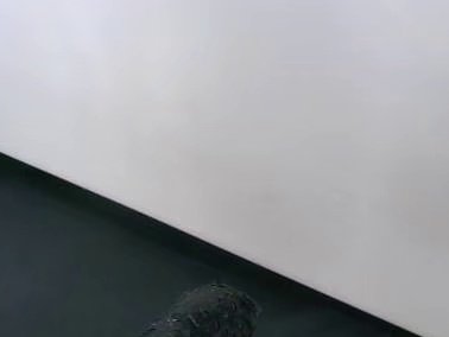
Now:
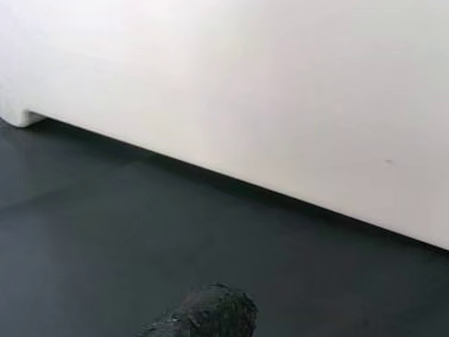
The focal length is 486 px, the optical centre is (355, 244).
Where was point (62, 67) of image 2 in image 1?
out of view
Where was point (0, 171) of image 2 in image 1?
out of view
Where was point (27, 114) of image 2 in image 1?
out of view
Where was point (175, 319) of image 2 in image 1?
on the gripper
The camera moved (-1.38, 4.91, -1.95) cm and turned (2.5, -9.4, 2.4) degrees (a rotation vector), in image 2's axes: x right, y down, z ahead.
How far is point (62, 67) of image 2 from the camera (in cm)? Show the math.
Match in image 1: out of view, so can't triangulate
Depth by eye ≈ 32.8 cm
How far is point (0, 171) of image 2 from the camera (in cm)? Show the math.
Match in image 1: out of view, so can't triangulate
Depth by eye ≈ 34.7 cm
